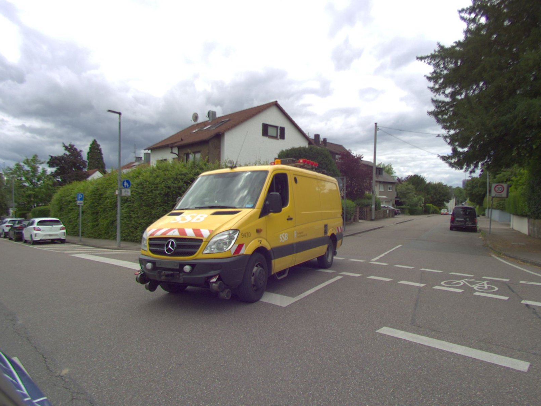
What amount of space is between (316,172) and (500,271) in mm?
5414

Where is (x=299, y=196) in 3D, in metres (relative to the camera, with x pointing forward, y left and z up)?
(6.89, -0.60, 0.14)

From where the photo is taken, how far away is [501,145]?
13.0m

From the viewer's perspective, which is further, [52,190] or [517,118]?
[52,190]

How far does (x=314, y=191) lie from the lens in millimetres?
7713

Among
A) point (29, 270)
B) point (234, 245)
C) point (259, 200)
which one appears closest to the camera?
point (234, 245)

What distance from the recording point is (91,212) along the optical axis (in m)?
22.5

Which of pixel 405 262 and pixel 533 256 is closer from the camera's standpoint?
pixel 405 262

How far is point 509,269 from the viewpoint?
8883 millimetres

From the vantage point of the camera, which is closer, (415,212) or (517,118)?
(517,118)

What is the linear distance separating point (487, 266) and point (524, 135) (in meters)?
5.16

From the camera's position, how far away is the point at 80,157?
57.5 m

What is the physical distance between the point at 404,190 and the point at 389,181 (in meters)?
10.8

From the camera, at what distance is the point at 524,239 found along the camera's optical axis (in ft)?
59.1

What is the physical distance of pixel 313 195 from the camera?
7559mm

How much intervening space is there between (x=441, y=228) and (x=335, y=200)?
23243 mm

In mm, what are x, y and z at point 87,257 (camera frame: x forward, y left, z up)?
(12721, 6767, -1959)

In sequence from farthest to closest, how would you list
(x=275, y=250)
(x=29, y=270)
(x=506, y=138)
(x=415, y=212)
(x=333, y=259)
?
(x=415, y=212) → (x=506, y=138) → (x=29, y=270) → (x=333, y=259) → (x=275, y=250)

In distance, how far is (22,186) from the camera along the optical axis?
47728mm

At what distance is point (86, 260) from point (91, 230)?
1183cm

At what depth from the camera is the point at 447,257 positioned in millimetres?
11137

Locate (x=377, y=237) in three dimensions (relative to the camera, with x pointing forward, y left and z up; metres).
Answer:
(19.25, -6.20, -1.91)

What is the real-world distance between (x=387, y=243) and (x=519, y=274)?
291 inches
